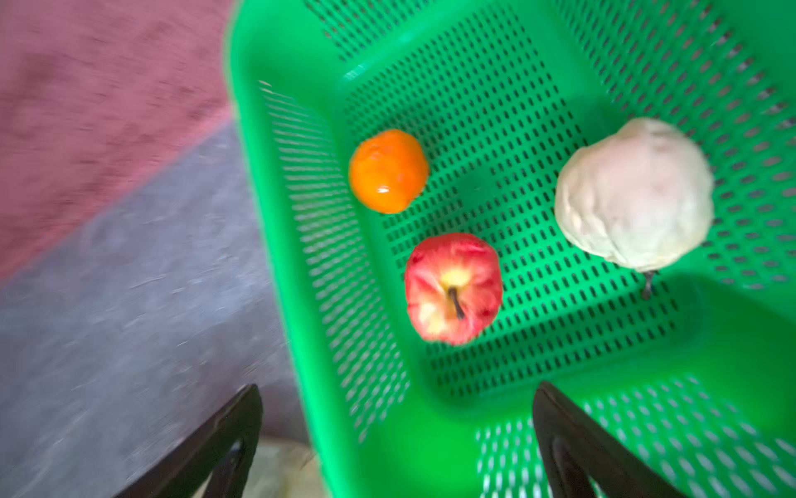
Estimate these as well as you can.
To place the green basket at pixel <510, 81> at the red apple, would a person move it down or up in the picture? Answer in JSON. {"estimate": "down"}
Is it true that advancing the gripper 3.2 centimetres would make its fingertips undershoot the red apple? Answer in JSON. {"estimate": true}
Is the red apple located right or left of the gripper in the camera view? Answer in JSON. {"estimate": "right"}
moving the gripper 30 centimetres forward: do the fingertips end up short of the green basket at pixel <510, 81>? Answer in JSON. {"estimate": false}
